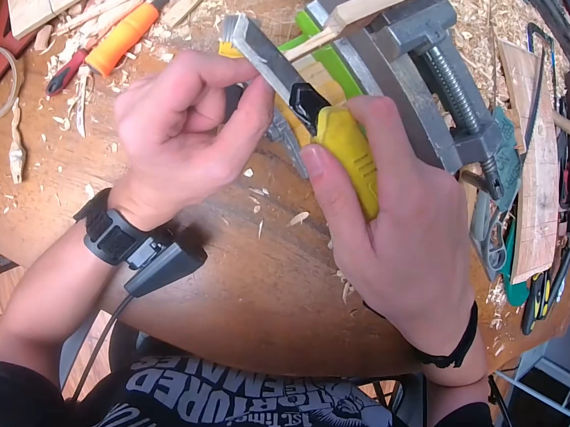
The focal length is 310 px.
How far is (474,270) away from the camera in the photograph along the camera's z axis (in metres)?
0.336

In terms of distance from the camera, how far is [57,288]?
0.184 meters

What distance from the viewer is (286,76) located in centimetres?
14.0

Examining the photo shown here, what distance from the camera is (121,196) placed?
0.184 meters

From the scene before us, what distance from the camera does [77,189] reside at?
22.9 cm

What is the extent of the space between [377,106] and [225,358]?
0.269 m

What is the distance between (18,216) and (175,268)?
18.2 cm

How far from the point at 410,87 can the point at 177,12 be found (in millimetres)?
205

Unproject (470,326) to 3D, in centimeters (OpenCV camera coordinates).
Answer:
(14.0, 8.4, 18.3)

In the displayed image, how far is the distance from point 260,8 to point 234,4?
2.6 centimetres

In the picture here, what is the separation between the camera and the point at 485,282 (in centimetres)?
34.5

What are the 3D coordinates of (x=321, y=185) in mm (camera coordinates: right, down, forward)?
(18, -14, 148)

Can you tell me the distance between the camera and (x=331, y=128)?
0.146 meters

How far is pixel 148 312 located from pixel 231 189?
5.56 inches

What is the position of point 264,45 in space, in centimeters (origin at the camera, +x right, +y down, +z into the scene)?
(-0.7, -8.2, 13.4)

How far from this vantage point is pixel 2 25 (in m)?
0.167

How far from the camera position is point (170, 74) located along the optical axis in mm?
116
